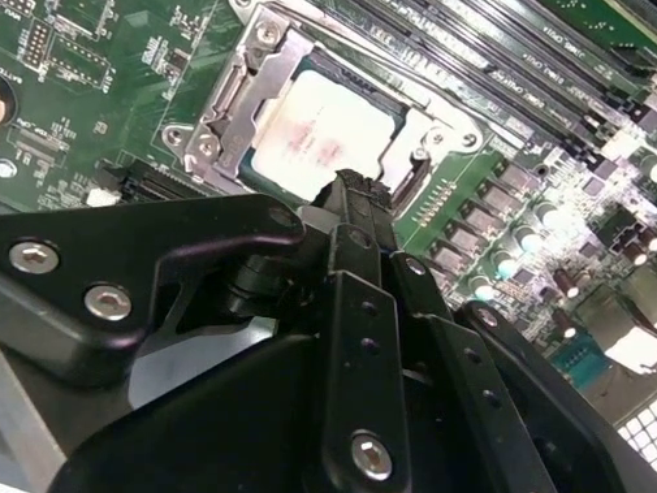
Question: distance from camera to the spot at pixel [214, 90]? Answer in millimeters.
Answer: Around 178 mm.

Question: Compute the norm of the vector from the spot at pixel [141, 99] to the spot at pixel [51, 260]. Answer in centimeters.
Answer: Around 13.0 cm.

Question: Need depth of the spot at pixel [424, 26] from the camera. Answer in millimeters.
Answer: Around 169 mm.

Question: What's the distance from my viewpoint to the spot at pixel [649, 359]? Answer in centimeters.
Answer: Around 20.7 cm.

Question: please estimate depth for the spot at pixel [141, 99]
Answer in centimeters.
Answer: Around 18.4 cm.

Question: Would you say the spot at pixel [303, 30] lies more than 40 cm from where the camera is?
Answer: Nope.

